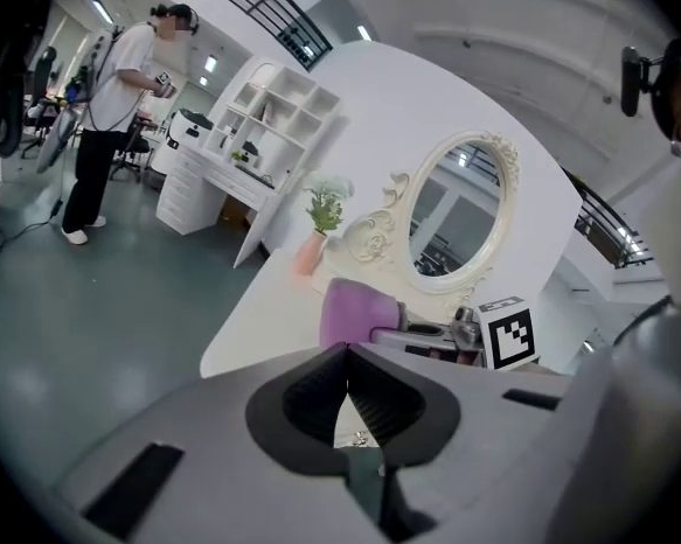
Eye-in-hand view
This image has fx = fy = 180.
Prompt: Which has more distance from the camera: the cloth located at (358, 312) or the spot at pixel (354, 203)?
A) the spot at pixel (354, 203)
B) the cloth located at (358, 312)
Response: A

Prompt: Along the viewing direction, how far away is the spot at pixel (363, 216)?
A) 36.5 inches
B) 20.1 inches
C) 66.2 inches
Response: B

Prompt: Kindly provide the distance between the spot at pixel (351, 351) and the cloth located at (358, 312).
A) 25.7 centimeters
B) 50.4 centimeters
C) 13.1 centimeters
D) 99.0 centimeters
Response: C

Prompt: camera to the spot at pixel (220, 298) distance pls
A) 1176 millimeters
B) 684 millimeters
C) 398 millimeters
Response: A

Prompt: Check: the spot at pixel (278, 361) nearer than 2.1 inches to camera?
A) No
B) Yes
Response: A

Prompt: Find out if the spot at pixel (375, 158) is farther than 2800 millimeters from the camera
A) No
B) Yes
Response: A

